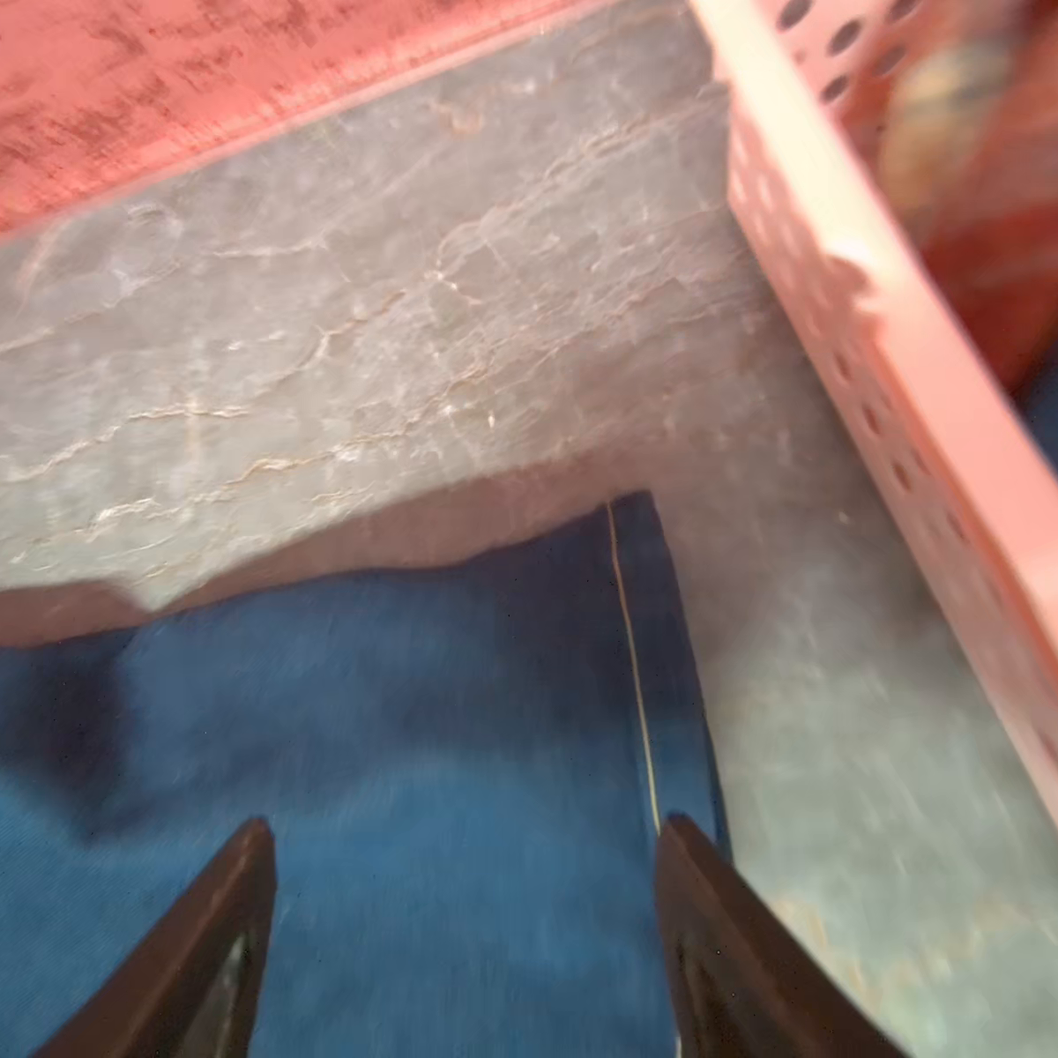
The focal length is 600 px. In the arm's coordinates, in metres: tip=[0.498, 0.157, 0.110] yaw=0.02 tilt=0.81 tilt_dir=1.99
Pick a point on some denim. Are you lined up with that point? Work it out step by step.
Denim: at (262, 733)
Going straight down, the gripper lands at: (555, 783)
Offset right in the picture ≈ -0.088 m
Offset up in the picture ≈ 0.012 m
Picture right, in the arm's axes = (cos(yaw), sin(yaw)) = (cos(0.02), sin(0.02)) = (1.000, 0.020)
Picture up, in the arm's axes = (-sin(yaw), cos(yaw)) = (-0.020, 1.000)
Move = offset right × picture right + offset up × picture up = -0.088 × (1.000, 0.020) + 0.012 × (-0.020, 1.000) = (-0.088, 0.010) m
Target = tip + move = (0.498, 0.157) + (-0.088, 0.010) = (0.410, 0.167) m
Distance to move = √((-0.088)² + 0.010²) = 0.089 m
Lined up (within 0.02 m)? 0.089 ≥ 0.02, so no
